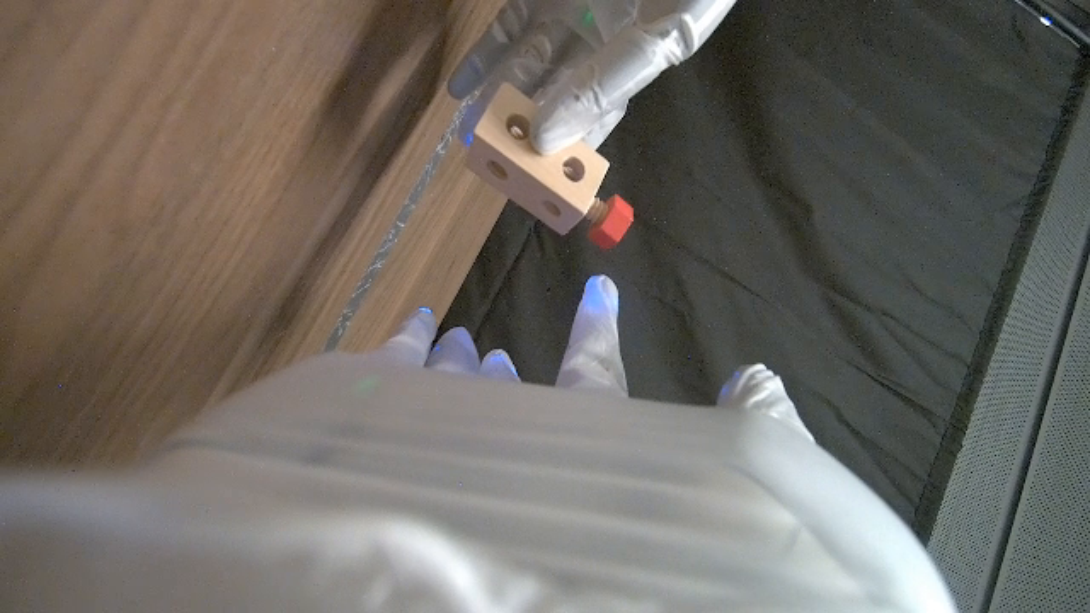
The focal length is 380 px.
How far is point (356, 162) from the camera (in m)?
0.23
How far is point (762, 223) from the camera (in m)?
0.65
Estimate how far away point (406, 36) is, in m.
0.22
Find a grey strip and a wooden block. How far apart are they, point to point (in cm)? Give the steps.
Grey strip: pixel (365, 283), depth ≈ 30.4 cm
Wooden block: pixel (550, 184), depth ≈ 17.2 cm
Difference in the image plane ≈ 15.2 cm
Depth difference = 30.4 - 17.2 = 13.2 cm
Straight-line distance = √(difference in the image plane² + depth difference²) = √(15.2² + 13.2²) = 20.1 cm
